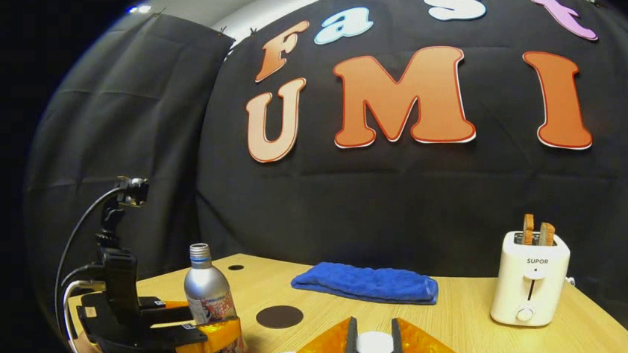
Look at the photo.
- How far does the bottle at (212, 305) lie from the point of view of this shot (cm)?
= 25.4
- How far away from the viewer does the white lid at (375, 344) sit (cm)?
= 9.4
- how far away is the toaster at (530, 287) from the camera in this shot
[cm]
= 24.4
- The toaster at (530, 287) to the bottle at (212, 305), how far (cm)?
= 49.3
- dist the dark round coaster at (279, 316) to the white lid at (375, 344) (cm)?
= 45.4
